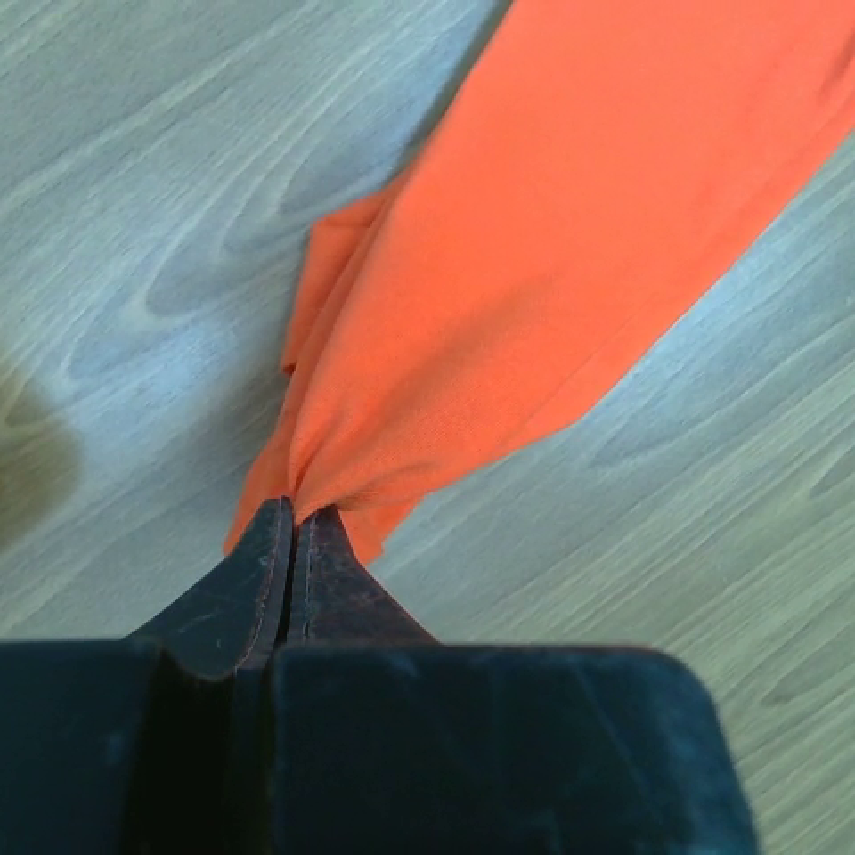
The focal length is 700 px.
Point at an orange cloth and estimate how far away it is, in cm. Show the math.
Pixel: (622, 141)
Endpoints: (426, 150), (648, 348)
Span in the image = √((648 − 426)² + (348 − 150)²) = 297 px
Physical span ≈ 11.0 cm
Distance from the camera = focal length × physical span ÷ span in the image = 700 × 11.0 ÷ 297 = 25.9 cm
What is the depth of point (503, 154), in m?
0.245
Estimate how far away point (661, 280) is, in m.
0.261
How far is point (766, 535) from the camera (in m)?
0.279
